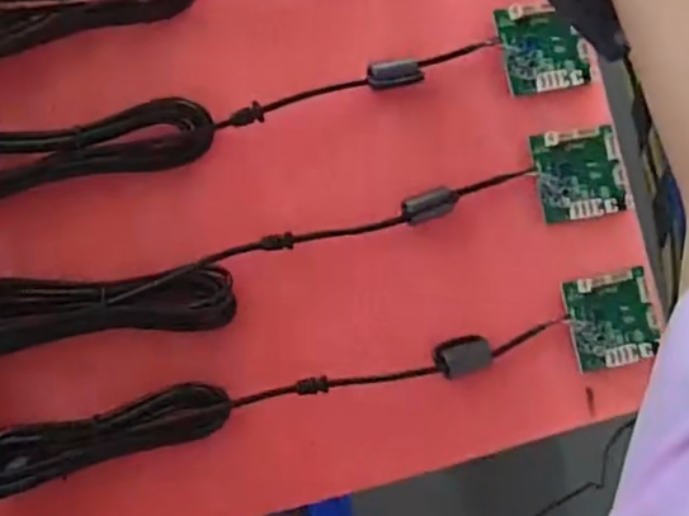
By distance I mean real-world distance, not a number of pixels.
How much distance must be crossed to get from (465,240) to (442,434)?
0.120 metres

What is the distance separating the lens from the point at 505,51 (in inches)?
17.98

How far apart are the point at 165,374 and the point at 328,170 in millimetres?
154

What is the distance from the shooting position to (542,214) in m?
0.456

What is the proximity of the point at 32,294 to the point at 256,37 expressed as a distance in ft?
0.647

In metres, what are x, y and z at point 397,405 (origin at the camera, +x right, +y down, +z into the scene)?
(0.033, 0.090, 0.441)

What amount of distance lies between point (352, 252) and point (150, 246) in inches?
4.75

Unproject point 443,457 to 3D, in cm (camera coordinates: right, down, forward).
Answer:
(6.0, 12.1, 43.7)

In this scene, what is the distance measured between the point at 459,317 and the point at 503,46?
17.3 centimetres

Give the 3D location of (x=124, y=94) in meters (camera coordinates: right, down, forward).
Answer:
(-0.128, -0.095, 0.418)

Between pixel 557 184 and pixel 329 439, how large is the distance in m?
0.214

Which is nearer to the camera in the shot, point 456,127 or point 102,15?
point 102,15

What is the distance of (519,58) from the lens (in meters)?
0.458

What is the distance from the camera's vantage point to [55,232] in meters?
0.412

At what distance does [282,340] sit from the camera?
1.414 feet

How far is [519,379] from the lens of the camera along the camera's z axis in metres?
0.450

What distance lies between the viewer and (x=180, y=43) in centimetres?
42.3

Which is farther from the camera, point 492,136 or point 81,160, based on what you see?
point 492,136

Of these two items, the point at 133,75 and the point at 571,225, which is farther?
the point at 571,225

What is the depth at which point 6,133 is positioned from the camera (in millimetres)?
391

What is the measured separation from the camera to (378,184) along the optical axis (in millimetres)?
442
